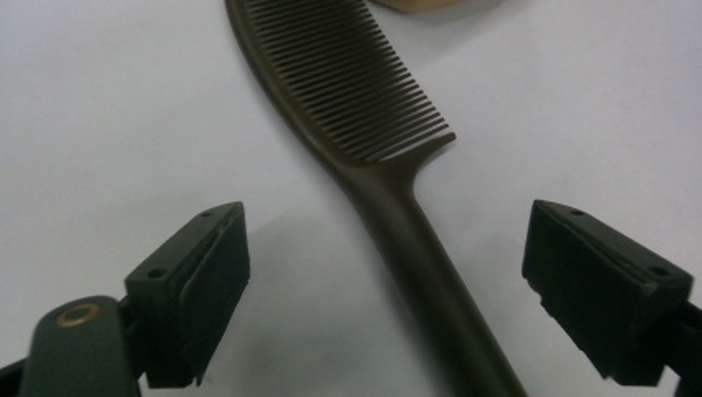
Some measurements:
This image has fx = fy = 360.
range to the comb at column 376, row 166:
5 in.
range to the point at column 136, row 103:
5 in.
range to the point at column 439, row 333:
4 in.
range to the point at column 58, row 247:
4 in.
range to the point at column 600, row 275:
3 in.
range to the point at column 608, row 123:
6 in.
